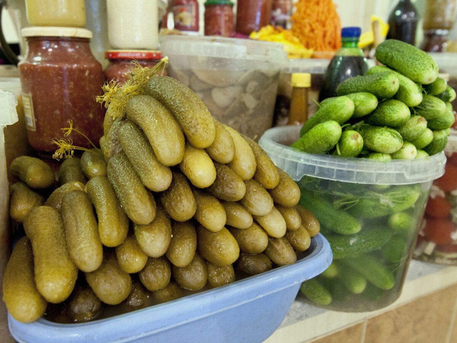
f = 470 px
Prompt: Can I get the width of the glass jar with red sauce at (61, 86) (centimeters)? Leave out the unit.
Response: 12.1

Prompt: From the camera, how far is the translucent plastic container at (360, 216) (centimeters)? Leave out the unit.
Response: 64.5

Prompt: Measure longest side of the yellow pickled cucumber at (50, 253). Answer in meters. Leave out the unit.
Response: 0.099

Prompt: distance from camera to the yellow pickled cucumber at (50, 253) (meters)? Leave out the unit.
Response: 0.474

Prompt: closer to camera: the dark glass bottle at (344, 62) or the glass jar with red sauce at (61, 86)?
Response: glass jar with red sauce

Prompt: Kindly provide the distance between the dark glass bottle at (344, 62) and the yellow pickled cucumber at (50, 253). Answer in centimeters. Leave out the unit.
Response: 58.8

